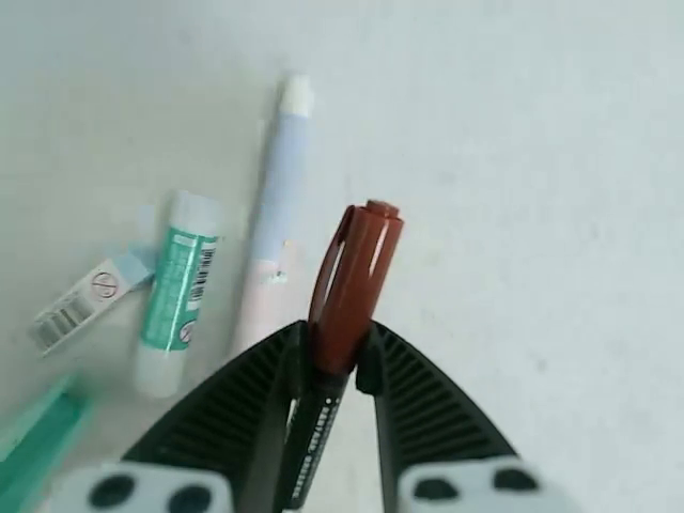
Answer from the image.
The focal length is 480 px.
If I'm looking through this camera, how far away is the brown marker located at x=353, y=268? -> 4.9 in
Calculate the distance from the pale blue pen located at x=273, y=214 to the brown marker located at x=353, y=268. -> 3.5 in
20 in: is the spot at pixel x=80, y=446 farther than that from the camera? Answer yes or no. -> no
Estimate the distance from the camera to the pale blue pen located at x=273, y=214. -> 8.0 in
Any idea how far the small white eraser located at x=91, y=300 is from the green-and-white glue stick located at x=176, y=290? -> 1.7 in
